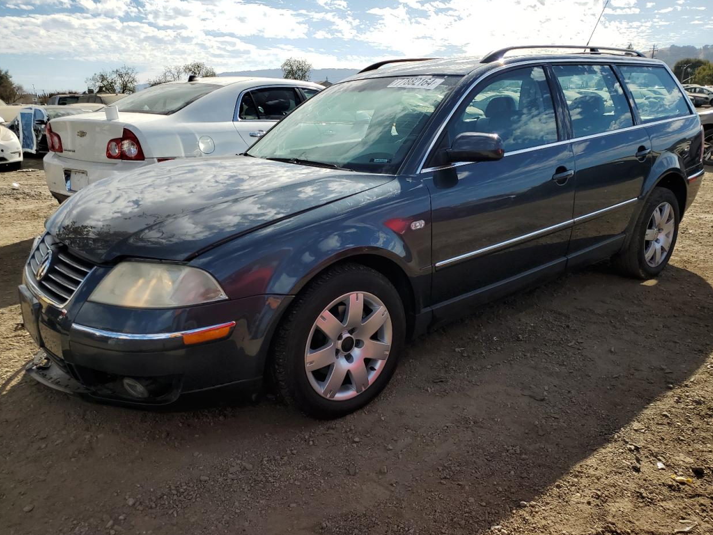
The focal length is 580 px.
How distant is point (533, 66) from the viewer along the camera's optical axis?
3.63 m

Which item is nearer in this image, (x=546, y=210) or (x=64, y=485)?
(x=64, y=485)

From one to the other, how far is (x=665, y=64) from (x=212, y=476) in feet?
15.7

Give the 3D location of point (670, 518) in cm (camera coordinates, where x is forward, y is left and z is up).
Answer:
(220, -119, -95)

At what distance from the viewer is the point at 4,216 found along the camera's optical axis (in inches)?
279

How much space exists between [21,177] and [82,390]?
31.4 ft

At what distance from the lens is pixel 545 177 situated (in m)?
3.46

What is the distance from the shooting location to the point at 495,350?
140 inches

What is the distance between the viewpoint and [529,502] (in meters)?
2.27

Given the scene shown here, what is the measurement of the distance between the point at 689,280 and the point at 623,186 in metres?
1.27

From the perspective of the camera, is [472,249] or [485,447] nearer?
[485,447]

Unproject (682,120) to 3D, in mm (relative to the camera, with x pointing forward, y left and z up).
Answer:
(4665, -2619, 1176)

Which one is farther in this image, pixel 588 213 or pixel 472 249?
pixel 588 213

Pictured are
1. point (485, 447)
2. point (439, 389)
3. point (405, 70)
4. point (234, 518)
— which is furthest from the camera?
point (405, 70)

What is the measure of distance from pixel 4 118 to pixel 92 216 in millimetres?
17342

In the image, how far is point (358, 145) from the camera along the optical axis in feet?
10.6

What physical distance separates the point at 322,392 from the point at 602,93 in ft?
9.62

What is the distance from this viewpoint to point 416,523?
85.3 inches

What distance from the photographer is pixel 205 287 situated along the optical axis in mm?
2278

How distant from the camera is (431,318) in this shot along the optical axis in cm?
310

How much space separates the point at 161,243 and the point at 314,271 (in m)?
0.64

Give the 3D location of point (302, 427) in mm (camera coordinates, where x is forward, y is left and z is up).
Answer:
(2750, 254, -757)

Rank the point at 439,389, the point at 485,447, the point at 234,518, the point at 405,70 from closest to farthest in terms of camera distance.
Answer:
the point at 234,518 < the point at 485,447 < the point at 439,389 < the point at 405,70
